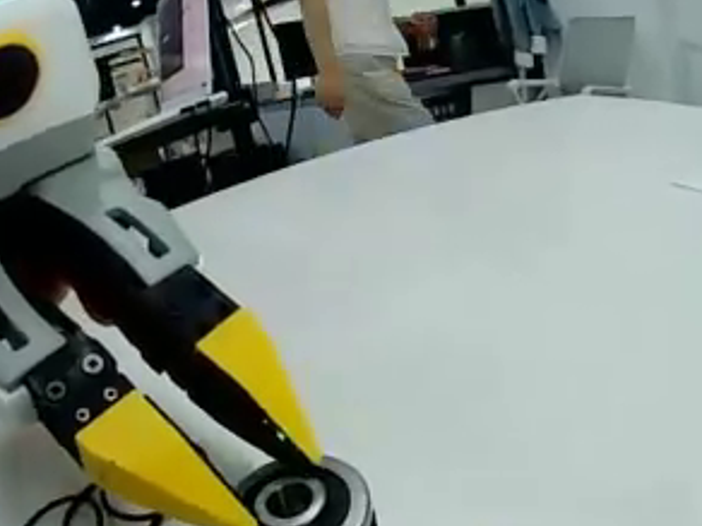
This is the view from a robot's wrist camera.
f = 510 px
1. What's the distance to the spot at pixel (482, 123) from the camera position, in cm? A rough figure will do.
approx. 75 cm
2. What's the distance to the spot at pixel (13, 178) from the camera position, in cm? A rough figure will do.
approx. 13 cm
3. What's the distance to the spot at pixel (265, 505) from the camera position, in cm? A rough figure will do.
approx. 12 cm
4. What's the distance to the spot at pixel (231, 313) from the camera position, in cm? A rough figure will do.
approx. 14 cm
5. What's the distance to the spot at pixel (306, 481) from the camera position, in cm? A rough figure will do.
approx. 13 cm
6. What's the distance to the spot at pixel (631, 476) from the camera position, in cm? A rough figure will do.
approx. 13 cm
